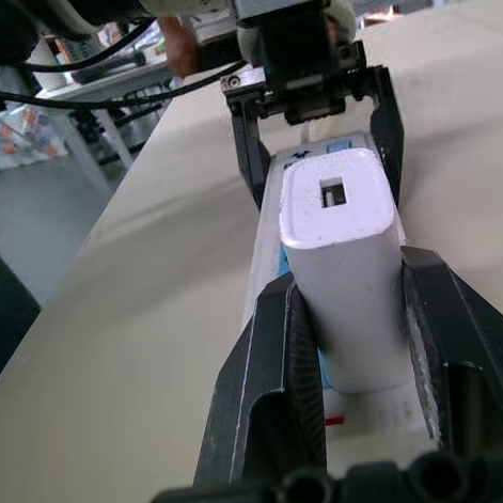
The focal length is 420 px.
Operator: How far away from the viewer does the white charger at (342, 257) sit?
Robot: 7.9 cm
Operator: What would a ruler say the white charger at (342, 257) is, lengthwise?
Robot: 5.7 cm
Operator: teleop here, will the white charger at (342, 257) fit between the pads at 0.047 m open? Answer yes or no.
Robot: Yes
